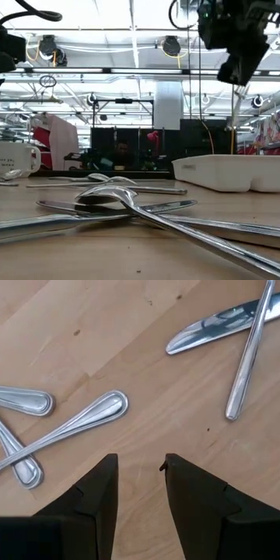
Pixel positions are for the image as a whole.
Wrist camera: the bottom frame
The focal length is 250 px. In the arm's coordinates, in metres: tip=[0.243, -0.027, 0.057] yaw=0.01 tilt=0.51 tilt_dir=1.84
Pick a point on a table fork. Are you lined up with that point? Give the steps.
Table fork: pixel (5, 463)
Spot straight below the gripper: (144, 463)
Error right in the image ≈ -0.108 m
Error up in the image ≈ 0.000 m
Image right, in the arm's axes = (cos(yaw), sin(yaw)) = (cos(0.01), sin(0.01)) = (1.000, 0.010)
Image up, in the arm's axes = (-sin(yaw), cos(yaw)) = (-0.010, 1.000)
Move = error right × image right + error up × image up = -0.108 × (1.000, 0.010) + 0.000 × (-0.010, 1.000) = (-0.108, -0.001) m
New position = tip + move = (0.243, -0.027) + (-0.108, -0.001) = (0.135, -0.028) m
Distance to move = √((-0.108)² + (-0.001)²) = 0.108 m
Lined up (within 0.02 m)? 0.108 ≥ 0.02, so no
